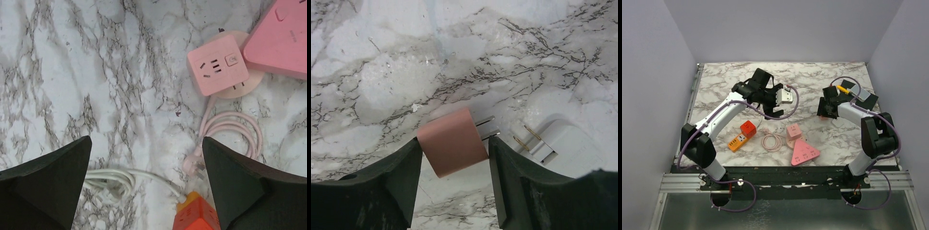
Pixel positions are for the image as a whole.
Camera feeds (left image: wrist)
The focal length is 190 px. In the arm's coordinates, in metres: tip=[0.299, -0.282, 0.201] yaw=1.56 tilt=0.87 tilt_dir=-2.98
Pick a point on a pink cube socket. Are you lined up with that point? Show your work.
Pink cube socket: pixel (218, 70)
Spot straight below the gripper: (171, 125)
Gap right in the image ≈ 0.066 m
Gap up in the image ≈ 0.073 m
Image right, in the arm's axes = (cos(yaw), sin(yaw)) = (cos(1.56), sin(1.56)) = (0.011, 1.000)
Image up, in the arm's axes = (-sin(yaw), cos(yaw)) = (-1.000, 0.011)
Move = gap right × image right + gap up × image up = 0.066 × (0.011, 1.000) + 0.073 × (-1.000, 0.011) = (-0.072, 0.067) m
Target = tip + move = (0.299, -0.282) + (-0.072, 0.067) = (0.227, -0.215) m
Distance to move = √((-0.072)² + 0.067²) = 0.098 m
Lined up (within 0.02 m)? 0.098 ≥ 0.02, so no
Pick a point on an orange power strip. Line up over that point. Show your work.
Orange power strip: pixel (197, 213)
Spot straight below the gripper: (171, 125)
Gap right in the image ≈ 0.043 m
Gap up in the image ≈ -0.115 m
Image right, in the arm's axes = (cos(yaw), sin(yaw)) = (cos(1.56), sin(1.56)) = (0.011, 1.000)
Image up, in the arm's axes = (-sin(yaw), cos(yaw)) = (-1.000, 0.011)
Move = gap right × image right + gap up × image up = 0.043 × (0.011, 1.000) + (-0.115) × (-1.000, 0.011) = (0.115, 0.042) m
Target = tip + move = (0.299, -0.282) + (0.115, 0.042) = (0.414, -0.240) m
Distance to move = √(0.115² + 0.042²) = 0.122 m
Lined up before the move (within 0.02 m)? 0.122 ≥ 0.02, so no
